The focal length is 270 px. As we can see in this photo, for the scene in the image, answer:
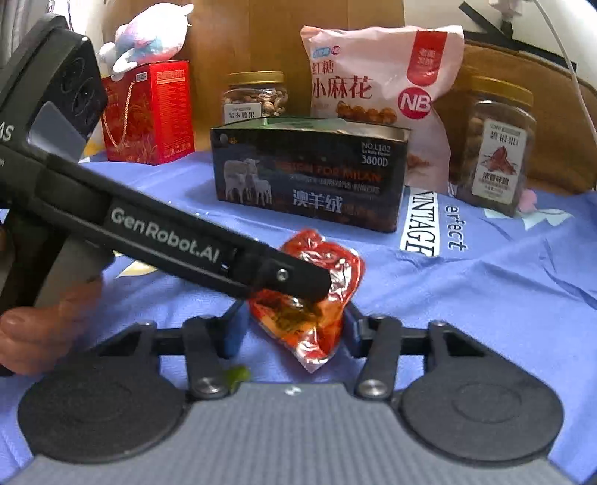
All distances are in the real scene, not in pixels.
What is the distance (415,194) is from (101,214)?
1.092ft

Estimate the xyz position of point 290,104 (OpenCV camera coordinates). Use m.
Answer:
(0.001, -0.236, 0.448)

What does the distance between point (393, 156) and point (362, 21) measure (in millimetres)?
296

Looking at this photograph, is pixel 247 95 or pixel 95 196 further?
pixel 247 95

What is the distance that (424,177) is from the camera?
0.339 meters

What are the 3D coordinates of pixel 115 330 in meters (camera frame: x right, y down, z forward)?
(-0.113, 0.059, 0.148)

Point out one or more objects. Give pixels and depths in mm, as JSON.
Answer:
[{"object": "pink snack bag", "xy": [376, 85], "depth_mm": 310}, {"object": "plush toy", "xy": [148, 34], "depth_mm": 342}, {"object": "crumpled red snack packet", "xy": [346, 268], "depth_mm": 144}, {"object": "red gift box", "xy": [148, 112], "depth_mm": 422}]

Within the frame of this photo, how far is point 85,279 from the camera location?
4.07 inches

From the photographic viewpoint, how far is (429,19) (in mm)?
285

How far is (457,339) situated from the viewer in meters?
0.075

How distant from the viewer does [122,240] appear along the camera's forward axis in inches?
2.82

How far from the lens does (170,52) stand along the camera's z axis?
16.09 inches

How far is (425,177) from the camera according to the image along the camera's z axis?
33.9 cm

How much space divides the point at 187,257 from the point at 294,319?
6.6 centimetres

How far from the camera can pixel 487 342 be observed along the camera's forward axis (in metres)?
0.131

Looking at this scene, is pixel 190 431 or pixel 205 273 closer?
pixel 190 431

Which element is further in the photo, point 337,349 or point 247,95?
point 247,95

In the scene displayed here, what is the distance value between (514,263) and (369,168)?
15.3cm
